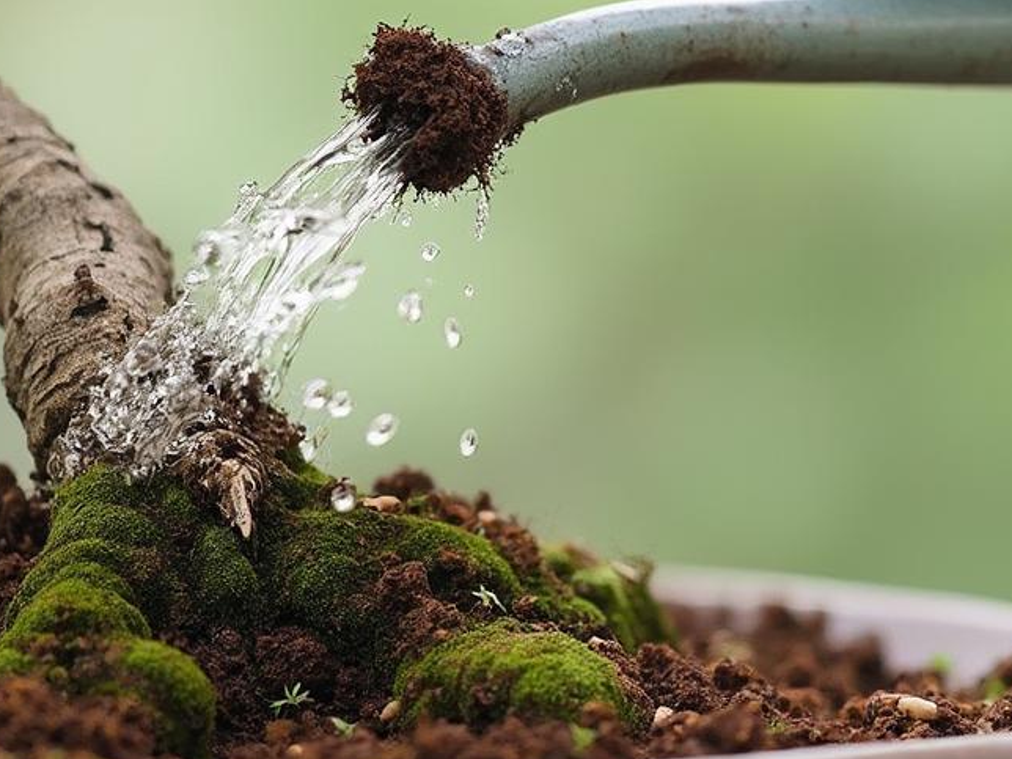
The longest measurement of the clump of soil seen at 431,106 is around 22 mm.
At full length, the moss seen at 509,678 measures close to 25 mm.
